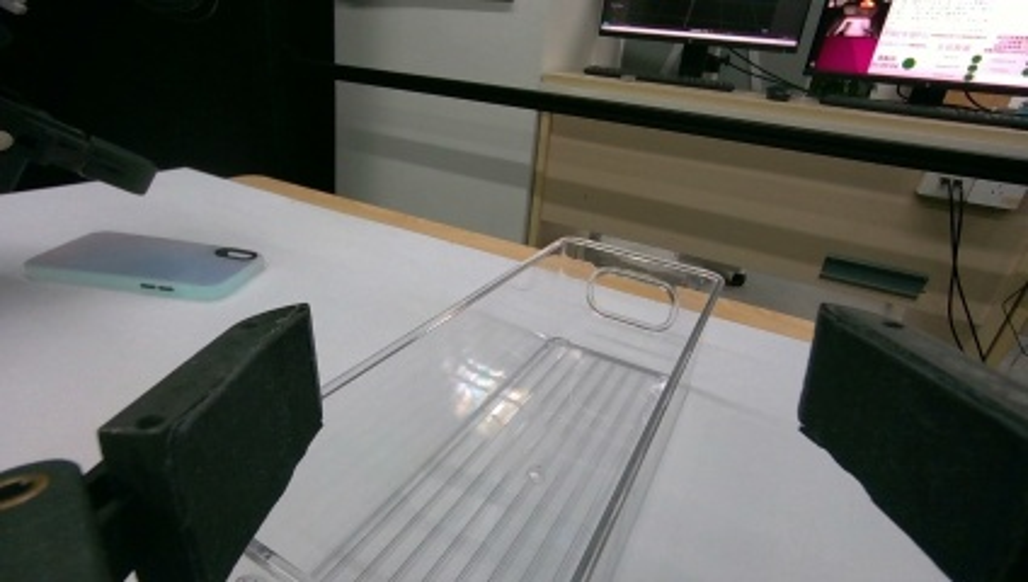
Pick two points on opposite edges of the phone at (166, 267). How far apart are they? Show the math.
Real size: about 15.4 cm
Edges: (46, 251), (250, 279)
Size in the image = sqrt((250 - 46)^2 + (279 - 251)^2) = 206 px
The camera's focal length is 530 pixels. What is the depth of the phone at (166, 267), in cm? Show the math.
Distance from the camera = focal length * real size / size in the image = 530 * 15.4 / 206 = 39.6 cm
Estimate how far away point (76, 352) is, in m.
0.29
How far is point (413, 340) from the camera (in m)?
0.21
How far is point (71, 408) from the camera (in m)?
0.25
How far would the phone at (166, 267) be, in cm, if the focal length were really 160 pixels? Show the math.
Distance from the camera = focal length * real size / size in the image = 160 * 15.4 / 206 = 12.0 cm
